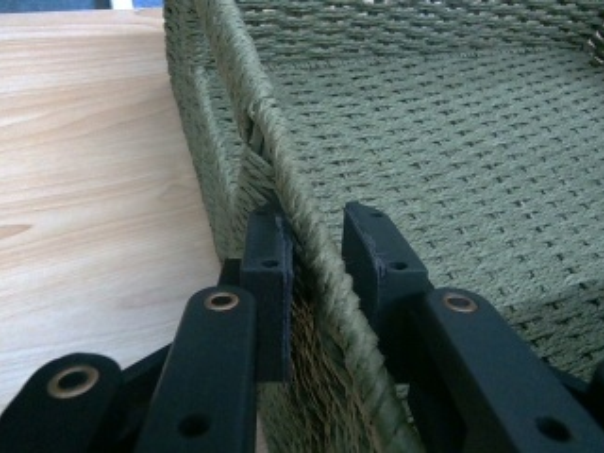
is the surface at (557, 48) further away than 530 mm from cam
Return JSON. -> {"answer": false}
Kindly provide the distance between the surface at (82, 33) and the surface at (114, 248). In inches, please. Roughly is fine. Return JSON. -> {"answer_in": 7}
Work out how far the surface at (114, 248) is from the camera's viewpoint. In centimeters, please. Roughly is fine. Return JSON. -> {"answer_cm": 19}
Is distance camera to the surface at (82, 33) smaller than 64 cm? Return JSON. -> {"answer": true}
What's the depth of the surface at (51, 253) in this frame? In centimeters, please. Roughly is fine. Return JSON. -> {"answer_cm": 18}
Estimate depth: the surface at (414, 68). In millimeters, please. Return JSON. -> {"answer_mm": 301}
